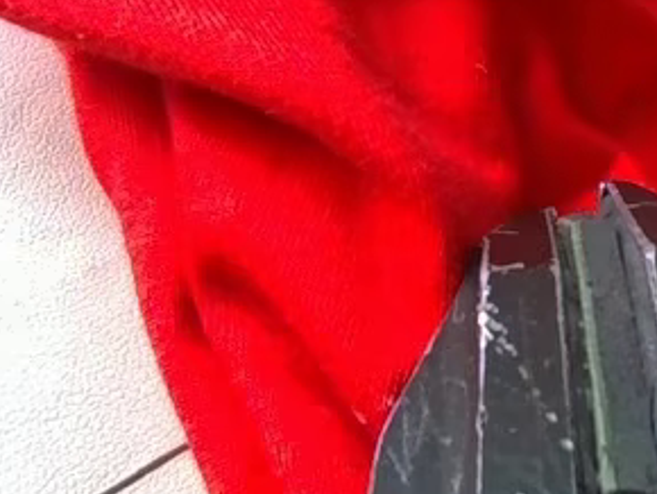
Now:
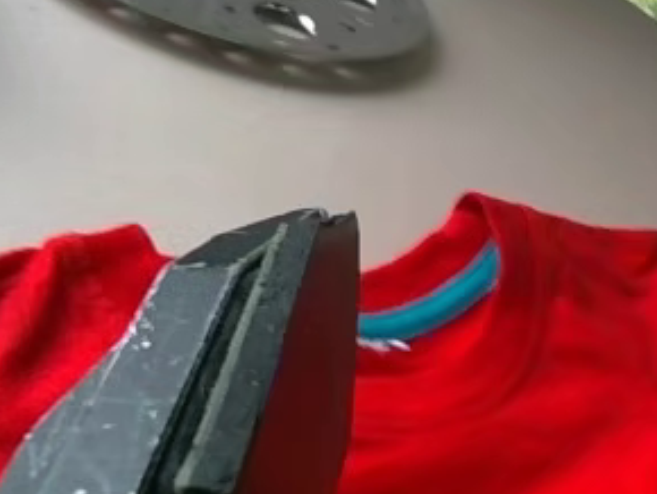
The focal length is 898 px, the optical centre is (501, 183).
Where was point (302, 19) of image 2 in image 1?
out of view
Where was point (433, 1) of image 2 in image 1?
out of view
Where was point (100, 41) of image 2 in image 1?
out of view
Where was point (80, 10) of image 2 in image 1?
out of view
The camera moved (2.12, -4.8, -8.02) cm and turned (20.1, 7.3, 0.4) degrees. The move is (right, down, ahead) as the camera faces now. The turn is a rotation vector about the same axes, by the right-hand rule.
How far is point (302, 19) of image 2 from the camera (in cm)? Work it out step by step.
In image 1: out of view, so can't triangulate
Estimated depth ≈ 42.5 cm
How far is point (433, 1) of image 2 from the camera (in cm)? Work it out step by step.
In image 1: out of view, so can't triangulate
Estimated depth ≈ 55.3 cm
